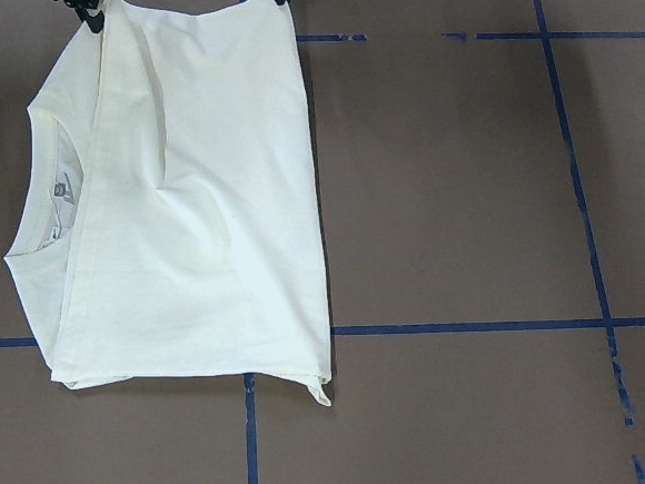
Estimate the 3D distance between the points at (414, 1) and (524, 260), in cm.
39.1
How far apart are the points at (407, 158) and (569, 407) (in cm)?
33.9
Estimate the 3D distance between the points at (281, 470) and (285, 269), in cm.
20.9
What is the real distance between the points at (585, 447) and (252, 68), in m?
0.58
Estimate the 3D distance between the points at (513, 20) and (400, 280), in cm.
41.0
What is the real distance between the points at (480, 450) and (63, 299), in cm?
47.1
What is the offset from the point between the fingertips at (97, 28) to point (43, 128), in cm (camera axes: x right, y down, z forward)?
-5.8, 11.7, -1.0
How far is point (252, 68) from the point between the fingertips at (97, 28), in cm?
19.3
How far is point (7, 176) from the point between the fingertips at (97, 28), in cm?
20.2
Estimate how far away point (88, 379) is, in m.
0.79
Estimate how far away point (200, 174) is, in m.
0.90
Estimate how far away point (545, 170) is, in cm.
93.4
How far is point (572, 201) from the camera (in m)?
0.92
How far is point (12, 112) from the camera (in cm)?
93.1
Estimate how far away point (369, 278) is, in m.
0.87
